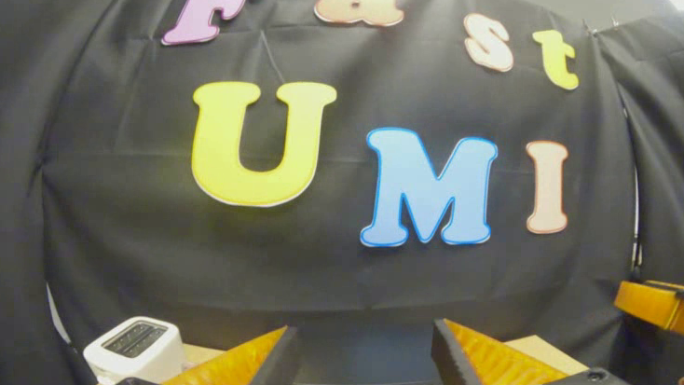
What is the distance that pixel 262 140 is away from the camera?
67.3 centimetres

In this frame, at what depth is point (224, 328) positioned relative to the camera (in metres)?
0.665

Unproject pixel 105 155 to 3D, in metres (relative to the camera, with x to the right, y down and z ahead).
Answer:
(-0.650, -0.118, 0.623)

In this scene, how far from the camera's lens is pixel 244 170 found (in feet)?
2.170

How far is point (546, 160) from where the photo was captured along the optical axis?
0.717m

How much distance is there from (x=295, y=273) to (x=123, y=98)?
72.2 centimetres

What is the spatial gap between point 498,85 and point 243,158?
0.715m

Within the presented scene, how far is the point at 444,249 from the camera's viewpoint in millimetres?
701

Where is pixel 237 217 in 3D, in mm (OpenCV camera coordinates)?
(-243, 65, 658)

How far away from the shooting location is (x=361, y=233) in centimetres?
68.5

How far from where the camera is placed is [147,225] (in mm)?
639

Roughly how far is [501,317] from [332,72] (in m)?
0.908

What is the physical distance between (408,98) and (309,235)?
44.8 cm

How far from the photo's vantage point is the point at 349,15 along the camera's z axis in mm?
692

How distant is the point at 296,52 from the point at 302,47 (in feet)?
0.078

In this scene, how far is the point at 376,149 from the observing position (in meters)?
0.685

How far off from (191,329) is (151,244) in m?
0.281

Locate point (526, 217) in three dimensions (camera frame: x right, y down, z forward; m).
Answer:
(0.517, 0.079, 0.719)
